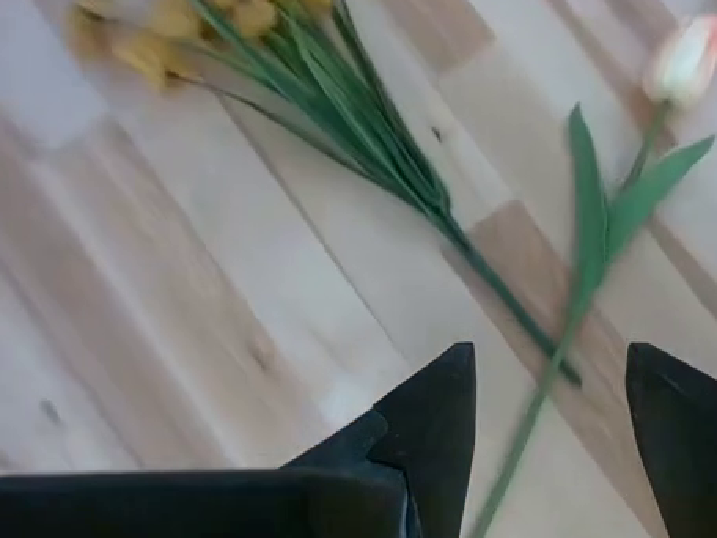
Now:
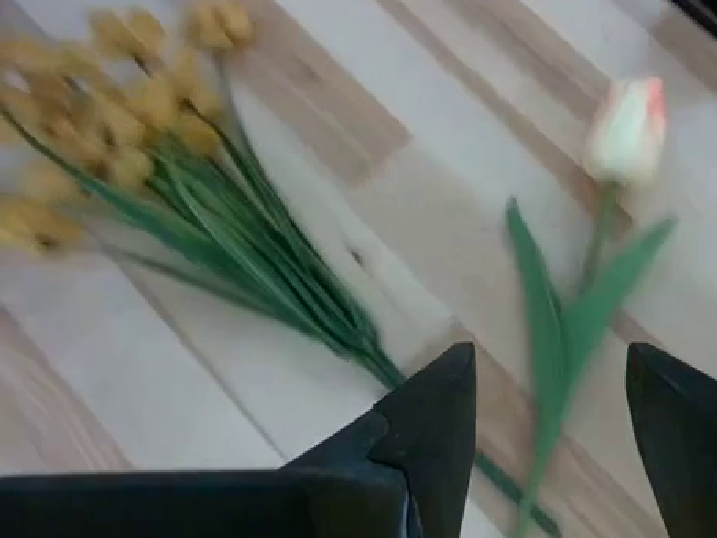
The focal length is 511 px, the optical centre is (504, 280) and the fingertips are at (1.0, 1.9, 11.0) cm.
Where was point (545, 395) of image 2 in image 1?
[583, 273]
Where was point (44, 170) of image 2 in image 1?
[172, 6]
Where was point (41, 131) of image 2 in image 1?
out of view
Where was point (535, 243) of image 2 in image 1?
[592, 145]
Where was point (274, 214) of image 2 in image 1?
[371, 82]
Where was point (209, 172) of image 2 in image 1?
[318, 34]
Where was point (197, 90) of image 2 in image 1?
out of view
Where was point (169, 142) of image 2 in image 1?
[288, 0]
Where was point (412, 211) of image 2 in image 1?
[490, 103]
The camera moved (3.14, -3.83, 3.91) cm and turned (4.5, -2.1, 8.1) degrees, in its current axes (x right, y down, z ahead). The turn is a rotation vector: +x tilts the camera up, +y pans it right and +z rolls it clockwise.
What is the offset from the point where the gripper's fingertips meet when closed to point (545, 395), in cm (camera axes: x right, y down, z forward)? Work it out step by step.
Same point in image 1: (583, 273)
Lens distortion: small
Without the rotation = (583, 273) rotated by (-4.5, 2.1, -8.1) degrees = (603, 301)
Shift in y = 301 - 395 = -94 px
Pixels from centre = 301 - 280 = 21 px
Depth = (focal length * move down - pixels from centre * move ahead) / shift = (511 * (-3.83) - 21 * 3.91) / (-94) = (-1957.13 - 82.11) / (-94) = -2039.24 / (-94) = 21.7 cm
Right of the camera = (x - centre x) * depth / focal length = (545 - 504) * 21.7 / 511 = 1.7 cm
Down from the camera = (y - centre y) * depth / focal length = (395 - 280) * 21.7 / 511 = 4.9 cm
From the fingertips = (right, down, depth) - fingertips = (1.7, 4.9, 21.7) - (1.0, 1.9, 11.0) = (0.7, 3.0, 10.7) cm
Would closing now pinch that exact spot? no
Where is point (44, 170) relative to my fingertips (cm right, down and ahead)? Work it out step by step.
Same point in image 1: (172, 6)
Lens distortion: small
Without the rotation = (172, 6) rotated by (-4.5, 2.1, -8.1) degrees = (178, 106)
Shift in x = 178 - 44 = 134 px
Pixels from centre = 178 - 504 = -326 px
Depth = (focal length * move right - pixels from centre * move ahead) / shift = (511 * 3.14 - (-326) * 3.91) / 134 = (1604.54 - (-1274.66)) / 134 = 2879.2 / 134 = 21.5 cm
Right of the camera: about -19.7 cm
Down from the camera: about -4.7 cm
From the fingertips = (right, down, depth) - fingertips = (-19.7, -4.7, 21.5) - (1.0, 1.9, 11.0) = (-20.7, -6.6, 10.5) cm
Would closing now pinch that exact spot? no
